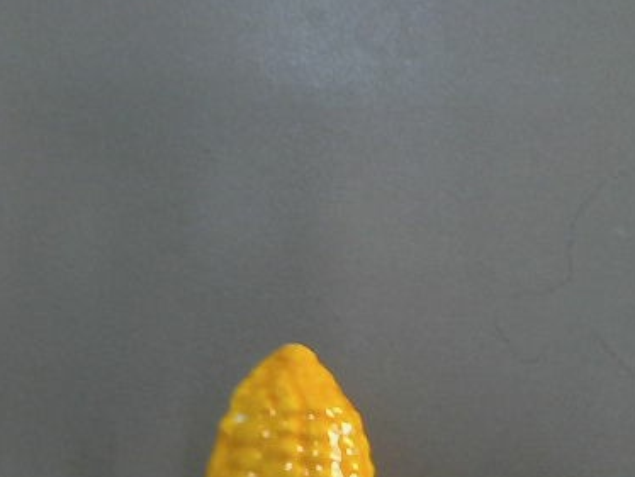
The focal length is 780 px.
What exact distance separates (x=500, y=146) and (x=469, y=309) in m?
0.048

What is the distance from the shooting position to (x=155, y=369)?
20.1 cm

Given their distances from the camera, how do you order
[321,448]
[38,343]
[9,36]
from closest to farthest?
[321,448], [38,343], [9,36]

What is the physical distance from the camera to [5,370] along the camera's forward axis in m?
0.197

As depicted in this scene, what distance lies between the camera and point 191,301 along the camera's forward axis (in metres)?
0.206

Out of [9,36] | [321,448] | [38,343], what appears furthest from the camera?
[9,36]

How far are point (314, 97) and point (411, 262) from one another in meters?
0.055

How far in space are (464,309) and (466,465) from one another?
0.040 metres

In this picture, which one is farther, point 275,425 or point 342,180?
point 342,180

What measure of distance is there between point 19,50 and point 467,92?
0.130 metres

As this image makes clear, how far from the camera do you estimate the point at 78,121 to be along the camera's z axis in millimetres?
216

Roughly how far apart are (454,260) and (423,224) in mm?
13

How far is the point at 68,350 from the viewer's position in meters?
0.200

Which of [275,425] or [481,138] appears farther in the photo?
[481,138]

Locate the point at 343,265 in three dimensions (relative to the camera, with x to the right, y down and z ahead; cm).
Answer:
(0.7, 0.7, 21.3)

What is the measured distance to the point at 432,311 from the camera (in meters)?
0.212

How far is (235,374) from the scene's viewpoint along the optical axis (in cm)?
20.3

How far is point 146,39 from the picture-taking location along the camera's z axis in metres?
0.224

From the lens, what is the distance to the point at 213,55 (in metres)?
0.225

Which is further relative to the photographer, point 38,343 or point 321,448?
point 38,343

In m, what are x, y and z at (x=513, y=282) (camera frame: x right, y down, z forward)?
(0.053, 0.012, 0.216)

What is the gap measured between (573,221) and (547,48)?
0.053m

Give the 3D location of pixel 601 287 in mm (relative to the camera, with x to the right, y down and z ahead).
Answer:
(77, 13, 219)
